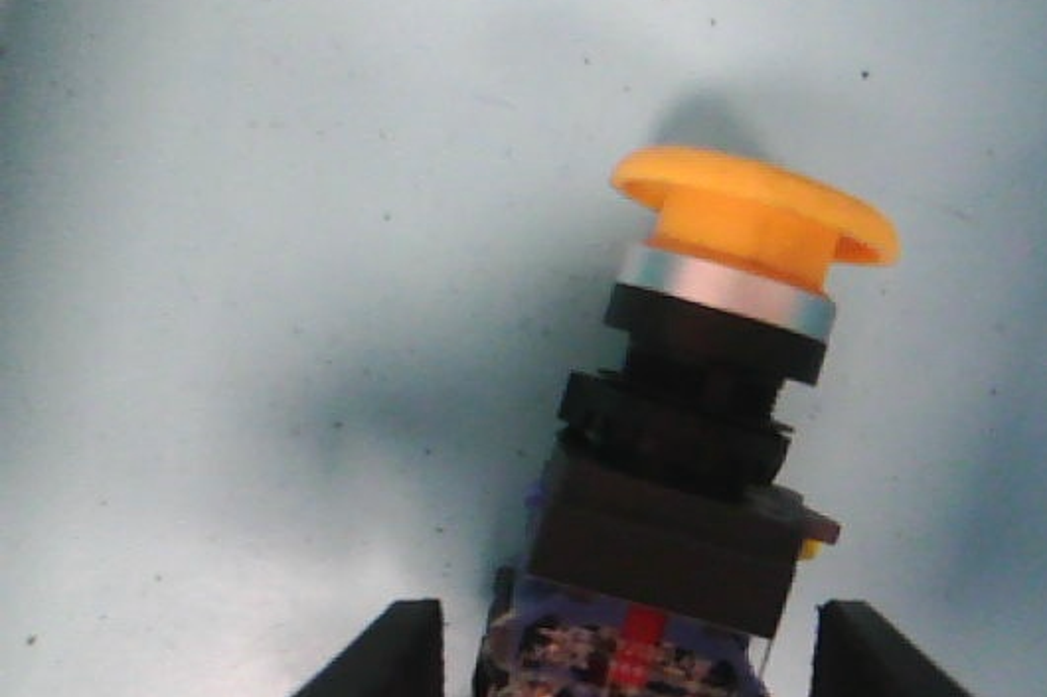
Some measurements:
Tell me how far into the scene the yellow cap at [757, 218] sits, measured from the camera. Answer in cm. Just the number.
12.0

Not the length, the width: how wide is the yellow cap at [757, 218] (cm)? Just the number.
1.3

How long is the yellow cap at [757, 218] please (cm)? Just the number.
4.0

